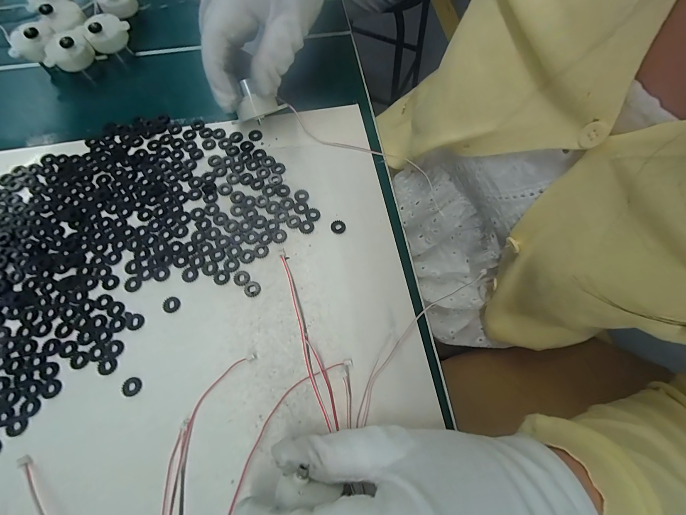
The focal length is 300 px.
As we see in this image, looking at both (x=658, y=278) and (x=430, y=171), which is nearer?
(x=658, y=278)

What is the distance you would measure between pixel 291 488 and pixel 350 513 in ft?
0.107

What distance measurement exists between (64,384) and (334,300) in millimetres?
170

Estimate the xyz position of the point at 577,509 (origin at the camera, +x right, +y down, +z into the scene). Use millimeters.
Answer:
(105, 113, 135)

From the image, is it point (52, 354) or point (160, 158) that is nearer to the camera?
point (52, 354)

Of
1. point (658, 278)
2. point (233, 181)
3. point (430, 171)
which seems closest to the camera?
point (658, 278)

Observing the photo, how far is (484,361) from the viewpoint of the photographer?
33.9 centimetres

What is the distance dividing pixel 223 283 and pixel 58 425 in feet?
0.387

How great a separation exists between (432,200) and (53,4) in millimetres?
377

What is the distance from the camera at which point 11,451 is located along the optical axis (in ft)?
0.548

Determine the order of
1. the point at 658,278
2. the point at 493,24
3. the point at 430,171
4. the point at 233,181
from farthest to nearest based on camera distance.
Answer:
the point at 430,171
the point at 233,181
the point at 493,24
the point at 658,278

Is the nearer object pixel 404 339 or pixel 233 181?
pixel 404 339

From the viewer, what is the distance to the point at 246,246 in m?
0.214

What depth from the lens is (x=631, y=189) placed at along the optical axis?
0.496 ft

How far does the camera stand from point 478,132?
7.98 inches

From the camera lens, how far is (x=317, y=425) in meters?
0.174

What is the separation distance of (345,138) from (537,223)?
15.7 cm

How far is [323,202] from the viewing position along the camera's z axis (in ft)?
0.742

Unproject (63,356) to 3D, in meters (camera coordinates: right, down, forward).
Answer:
(-0.173, 0.061, 0.186)

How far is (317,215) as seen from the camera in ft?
0.728

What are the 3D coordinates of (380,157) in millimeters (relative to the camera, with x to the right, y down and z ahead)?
(31, -82, 245)

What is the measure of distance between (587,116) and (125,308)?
294 millimetres

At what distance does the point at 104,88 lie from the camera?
11.02 inches
